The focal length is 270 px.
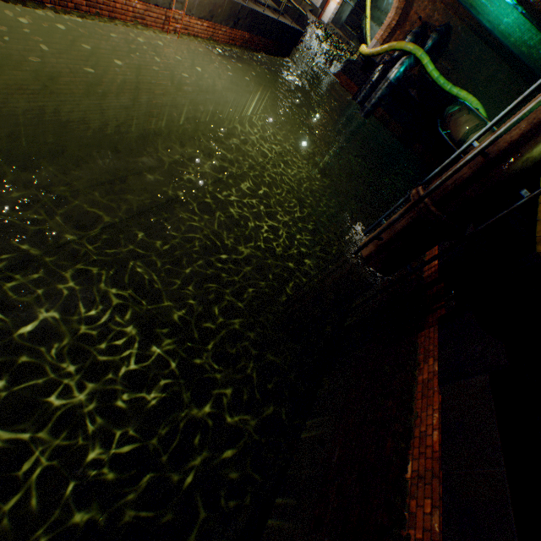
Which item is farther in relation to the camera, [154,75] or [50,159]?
[154,75]

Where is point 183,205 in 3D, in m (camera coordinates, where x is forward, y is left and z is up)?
(9.79, 3.17, 2.34)

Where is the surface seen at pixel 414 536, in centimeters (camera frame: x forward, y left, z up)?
(298, -159, -293)

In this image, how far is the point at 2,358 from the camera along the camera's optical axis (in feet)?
17.2

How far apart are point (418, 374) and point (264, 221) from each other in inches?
350

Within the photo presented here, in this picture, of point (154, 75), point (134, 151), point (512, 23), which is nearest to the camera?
point (154, 75)

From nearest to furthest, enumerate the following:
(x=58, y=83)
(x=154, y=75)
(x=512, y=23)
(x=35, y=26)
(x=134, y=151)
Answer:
(x=35, y=26) < (x=58, y=83) < (x=154, y=75) < (x=134, y=151) < (x=512, y=23)

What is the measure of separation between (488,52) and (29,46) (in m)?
21.2

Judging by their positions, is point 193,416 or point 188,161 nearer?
point 193,416

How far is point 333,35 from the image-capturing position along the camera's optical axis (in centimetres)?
2011

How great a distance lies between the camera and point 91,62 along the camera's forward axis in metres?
6.60

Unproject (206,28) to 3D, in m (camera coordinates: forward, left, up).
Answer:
(8.51, 2.01, 7.62)

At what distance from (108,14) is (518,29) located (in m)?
14.7

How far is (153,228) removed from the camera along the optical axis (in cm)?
864

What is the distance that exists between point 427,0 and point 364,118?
25.2 feet

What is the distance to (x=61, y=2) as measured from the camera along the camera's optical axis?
5.35 metres

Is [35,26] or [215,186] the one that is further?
[215,186]

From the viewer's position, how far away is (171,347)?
6828 mm

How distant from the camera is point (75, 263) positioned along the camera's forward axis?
678cm

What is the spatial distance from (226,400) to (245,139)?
1261 centimetres

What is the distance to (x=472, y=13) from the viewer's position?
38.2 ft

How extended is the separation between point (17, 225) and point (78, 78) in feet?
12.6

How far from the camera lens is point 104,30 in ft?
20.6
